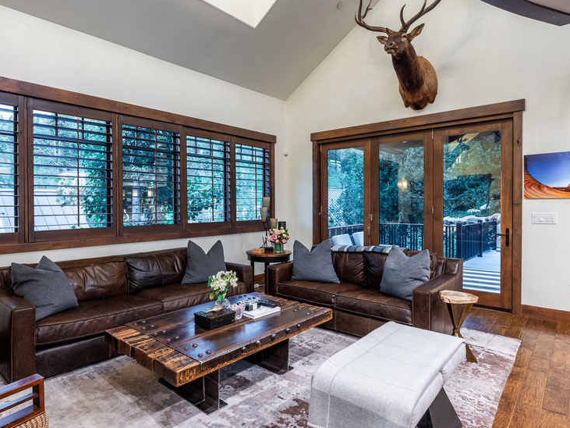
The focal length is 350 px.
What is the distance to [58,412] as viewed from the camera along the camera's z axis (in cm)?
207

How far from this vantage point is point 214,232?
4.96 metres

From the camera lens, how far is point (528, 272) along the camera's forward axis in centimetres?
433

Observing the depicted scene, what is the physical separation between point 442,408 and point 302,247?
2404mm

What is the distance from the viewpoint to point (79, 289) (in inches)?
124

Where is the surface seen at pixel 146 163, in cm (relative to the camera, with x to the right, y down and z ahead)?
(-171, -62, 413)

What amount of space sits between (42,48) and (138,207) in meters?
1.88

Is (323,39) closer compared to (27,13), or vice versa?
(27,13)

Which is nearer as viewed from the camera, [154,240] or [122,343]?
[122,343]

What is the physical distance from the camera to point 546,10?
224 cm

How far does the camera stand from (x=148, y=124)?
4.12 meters

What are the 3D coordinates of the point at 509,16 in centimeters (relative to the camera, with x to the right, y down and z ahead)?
(259, -230, 434)

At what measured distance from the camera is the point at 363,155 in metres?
5.48

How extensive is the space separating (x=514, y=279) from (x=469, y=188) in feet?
3.82

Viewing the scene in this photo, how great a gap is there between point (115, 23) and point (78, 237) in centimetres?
233

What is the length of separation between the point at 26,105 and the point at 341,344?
148 inches

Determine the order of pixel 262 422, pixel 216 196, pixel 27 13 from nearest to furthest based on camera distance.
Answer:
pixel 262 422
pixel 27 13
pixel 216 196

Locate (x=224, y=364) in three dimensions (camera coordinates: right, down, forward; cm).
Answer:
(-36, 87, 201)

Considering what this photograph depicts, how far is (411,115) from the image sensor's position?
4.95 meters

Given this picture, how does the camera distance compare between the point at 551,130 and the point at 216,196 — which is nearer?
the point at 551,130

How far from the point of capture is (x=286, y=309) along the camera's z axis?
289 centimetres

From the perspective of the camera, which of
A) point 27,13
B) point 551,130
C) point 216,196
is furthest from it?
point 216,196

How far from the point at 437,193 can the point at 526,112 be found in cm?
129
